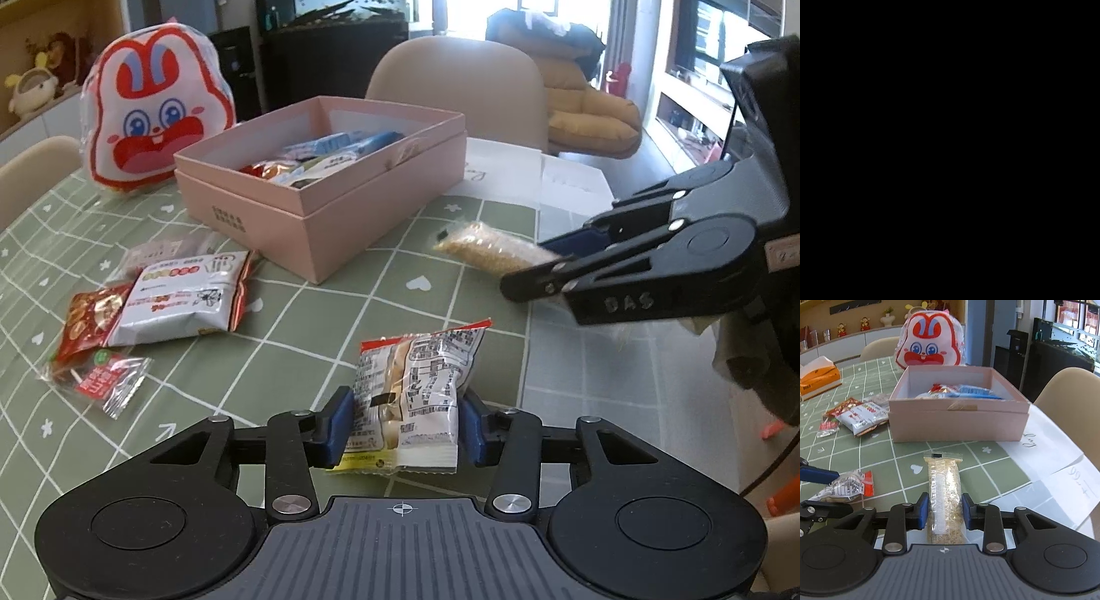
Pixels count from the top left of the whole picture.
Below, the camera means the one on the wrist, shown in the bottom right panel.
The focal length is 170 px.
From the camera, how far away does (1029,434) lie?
0.276 metres

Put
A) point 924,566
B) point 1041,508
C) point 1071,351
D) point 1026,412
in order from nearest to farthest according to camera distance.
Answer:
point 924,566 < point 1041,508 < point 1026,412 < point 1071,351

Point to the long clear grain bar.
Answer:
(944, 484)

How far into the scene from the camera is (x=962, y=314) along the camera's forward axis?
3.740 feet

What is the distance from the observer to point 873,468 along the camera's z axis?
0.204 m

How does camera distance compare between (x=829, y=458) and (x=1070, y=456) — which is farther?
(x=1070, y=456)

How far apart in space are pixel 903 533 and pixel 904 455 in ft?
0.550

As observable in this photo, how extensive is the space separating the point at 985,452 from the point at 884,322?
1559 millimetres

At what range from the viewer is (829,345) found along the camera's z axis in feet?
2.964

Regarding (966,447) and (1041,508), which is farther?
(966,447)

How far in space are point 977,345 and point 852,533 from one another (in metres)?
3.220

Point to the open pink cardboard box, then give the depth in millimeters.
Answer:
(958, 422), 231 millimeters

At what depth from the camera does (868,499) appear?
172 mm

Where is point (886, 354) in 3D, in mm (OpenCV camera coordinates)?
(-351, -537, 807)

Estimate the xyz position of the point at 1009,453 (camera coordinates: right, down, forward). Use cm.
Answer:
(8.5, 0.4, 23.5)

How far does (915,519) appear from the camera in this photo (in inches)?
3.45

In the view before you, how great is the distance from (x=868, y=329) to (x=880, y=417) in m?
1.439

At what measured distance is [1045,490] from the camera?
18.8cm

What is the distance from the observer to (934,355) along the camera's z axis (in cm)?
43.7
